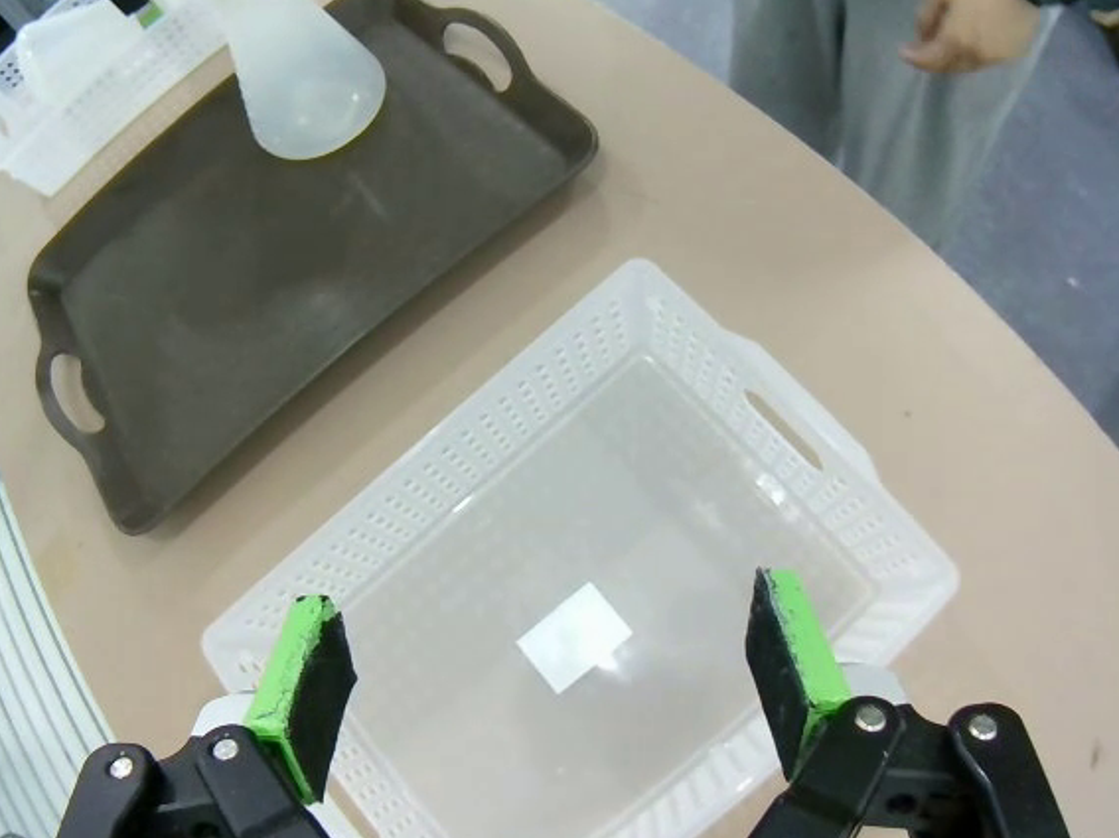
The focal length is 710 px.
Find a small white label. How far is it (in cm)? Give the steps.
Position in the image: (575, 637)
Edges: (542, 674), (616, 612)
Apparent span = sqrt((616 - 542)^2 + (674 - 612)^2) = 97 px
Actual span ≈ 5.1 cm
Depth = focal length * actual span / apparent span = 710 * 5.1 / 97 = 37.3 cm
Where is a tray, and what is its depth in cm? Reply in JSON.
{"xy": [261, 265], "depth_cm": 45.8}
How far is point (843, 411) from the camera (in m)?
0.374
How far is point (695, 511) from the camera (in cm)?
37.1
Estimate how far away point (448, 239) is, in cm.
43.8
